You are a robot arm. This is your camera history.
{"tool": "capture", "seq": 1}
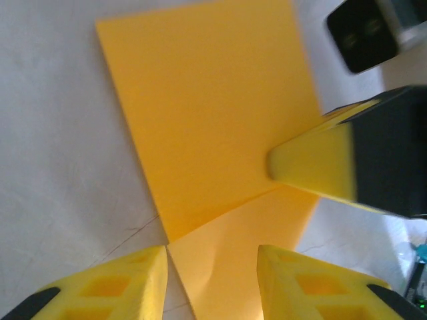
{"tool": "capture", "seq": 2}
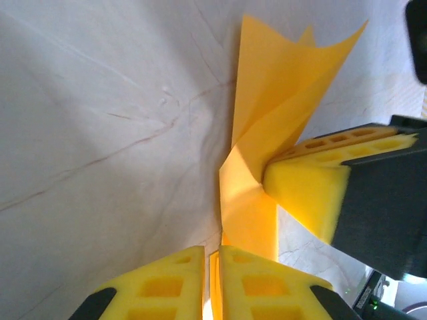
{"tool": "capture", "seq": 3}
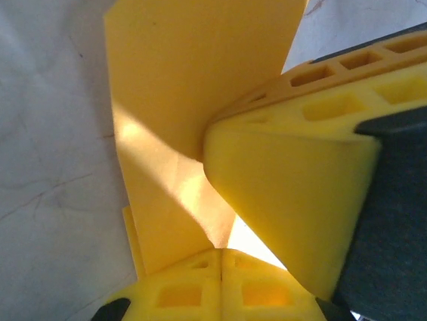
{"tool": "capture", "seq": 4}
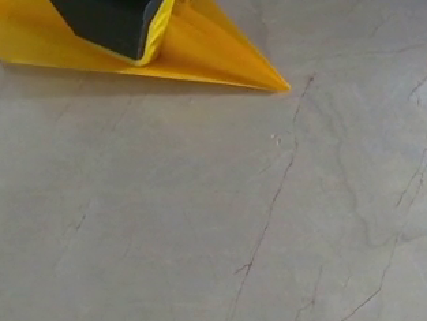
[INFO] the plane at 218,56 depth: 26.0 cm
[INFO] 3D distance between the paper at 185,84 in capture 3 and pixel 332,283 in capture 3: 4.8 cm
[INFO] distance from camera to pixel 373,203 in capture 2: 10.1 cm
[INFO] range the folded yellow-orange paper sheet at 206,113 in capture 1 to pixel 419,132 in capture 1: 10.0 cm
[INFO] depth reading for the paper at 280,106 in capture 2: 12.4 cm
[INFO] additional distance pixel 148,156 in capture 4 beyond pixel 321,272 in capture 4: 4.4 cm
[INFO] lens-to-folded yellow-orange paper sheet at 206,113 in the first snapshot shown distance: 13.9 cm
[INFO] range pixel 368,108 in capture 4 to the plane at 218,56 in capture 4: 7.3 cm
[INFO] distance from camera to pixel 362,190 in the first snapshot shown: 11.2 cm
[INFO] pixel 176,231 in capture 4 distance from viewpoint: 23.0 cm
